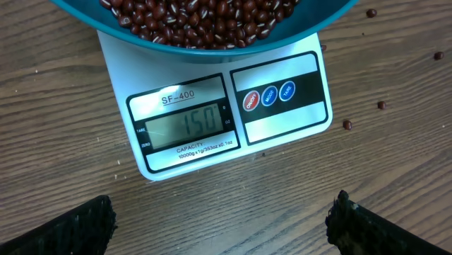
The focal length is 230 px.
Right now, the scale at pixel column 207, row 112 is 3.2 inches from the gripper tips.
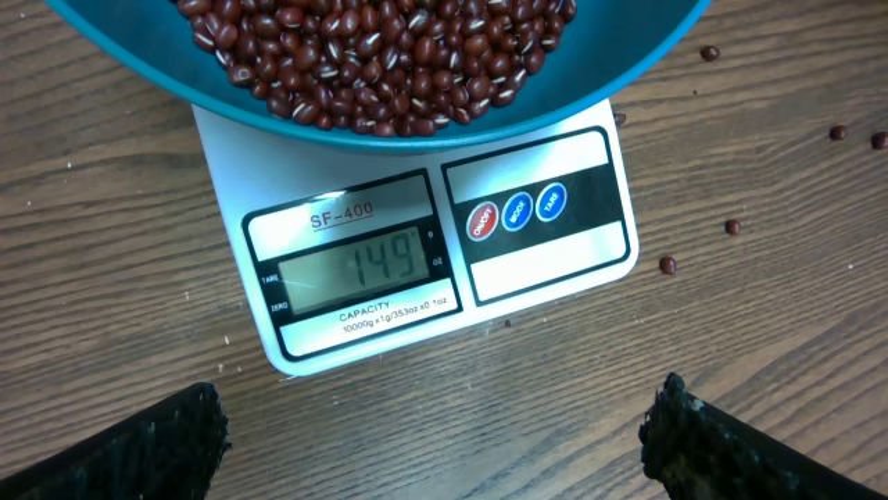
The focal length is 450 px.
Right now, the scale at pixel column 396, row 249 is 3.2 inches from the gripper tips.
